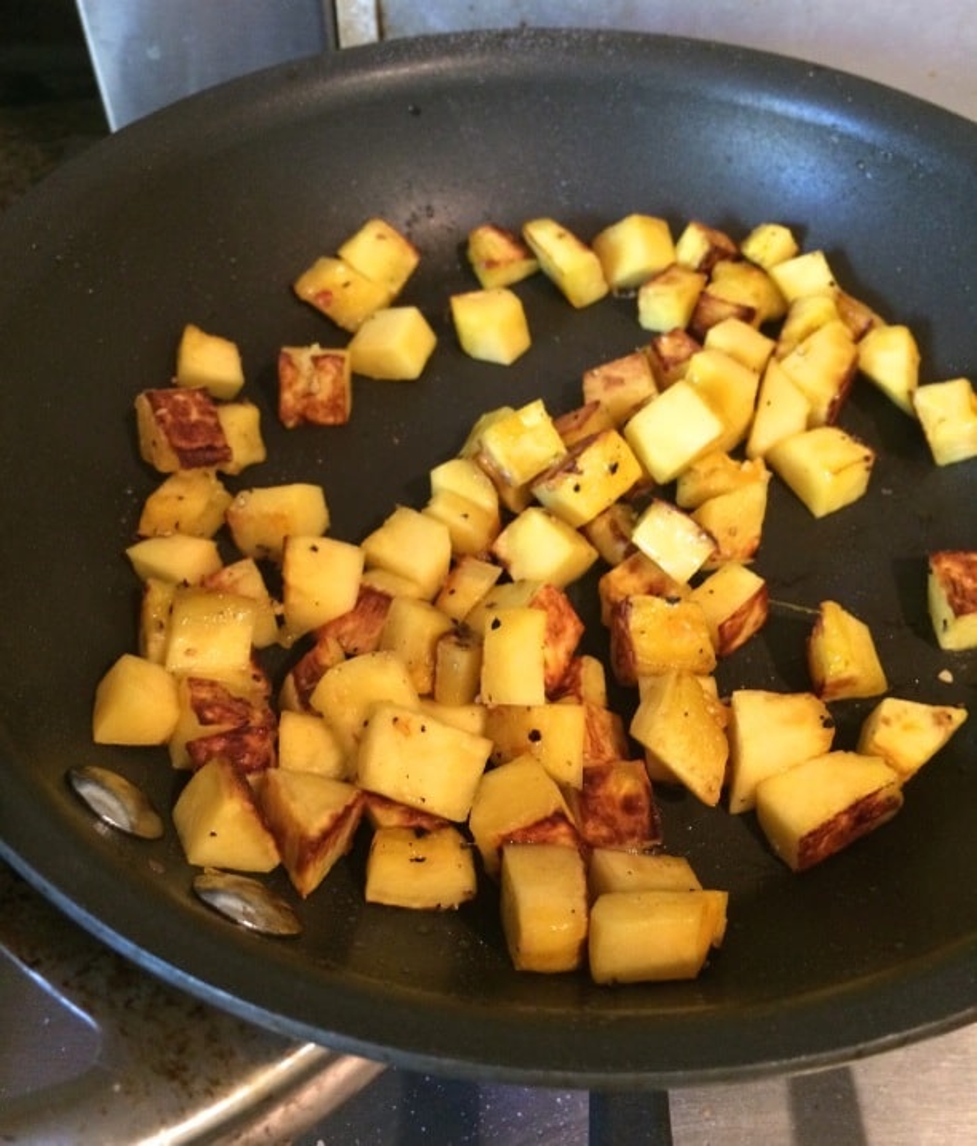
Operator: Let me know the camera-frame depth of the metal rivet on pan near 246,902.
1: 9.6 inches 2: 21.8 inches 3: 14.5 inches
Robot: 1
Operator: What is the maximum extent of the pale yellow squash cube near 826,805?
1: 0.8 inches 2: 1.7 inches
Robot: 1
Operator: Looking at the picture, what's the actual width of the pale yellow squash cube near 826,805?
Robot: 0.5 inches
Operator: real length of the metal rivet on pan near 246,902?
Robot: 0.6 inches
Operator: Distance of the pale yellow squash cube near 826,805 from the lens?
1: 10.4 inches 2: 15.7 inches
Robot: 1
